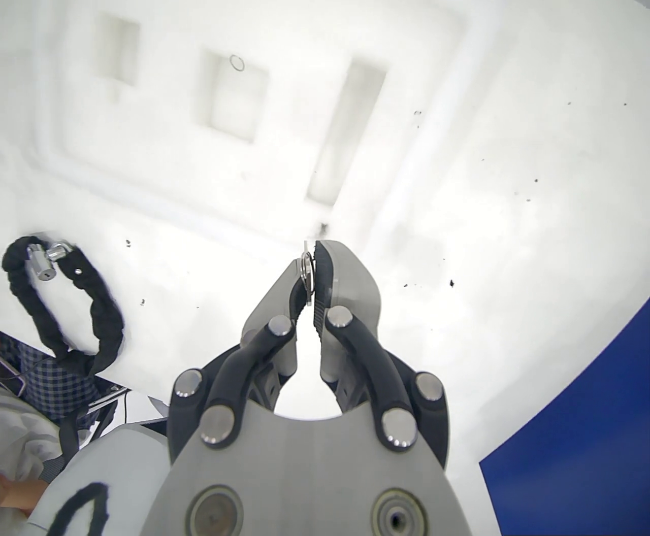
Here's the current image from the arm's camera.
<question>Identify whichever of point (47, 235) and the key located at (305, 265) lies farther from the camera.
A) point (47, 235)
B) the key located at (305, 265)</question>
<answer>A)</answer>
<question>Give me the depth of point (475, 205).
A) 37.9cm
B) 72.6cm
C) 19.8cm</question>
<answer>C)</answer>
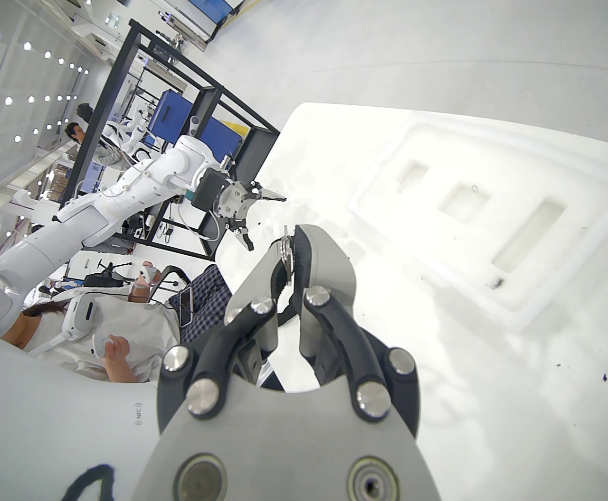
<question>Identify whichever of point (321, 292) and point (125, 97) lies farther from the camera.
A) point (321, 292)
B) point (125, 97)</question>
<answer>B)</answer>
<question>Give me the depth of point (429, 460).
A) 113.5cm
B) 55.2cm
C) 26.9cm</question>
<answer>C)</answer>
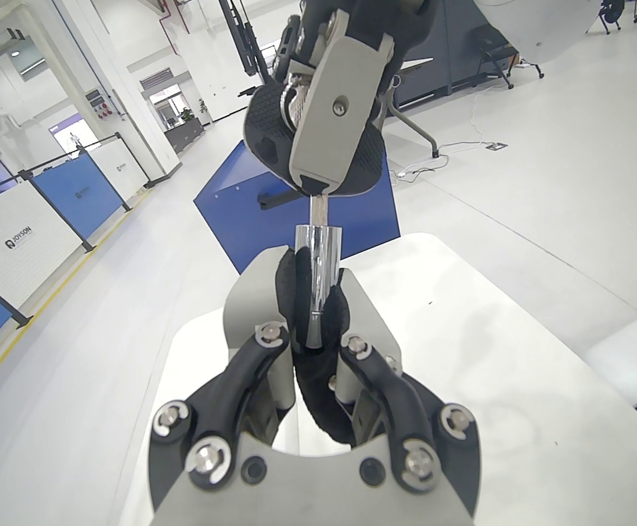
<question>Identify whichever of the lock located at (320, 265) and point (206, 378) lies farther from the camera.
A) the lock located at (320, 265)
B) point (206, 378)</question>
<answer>B)</answer>
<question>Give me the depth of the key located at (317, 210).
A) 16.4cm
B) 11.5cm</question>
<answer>B)</answer>
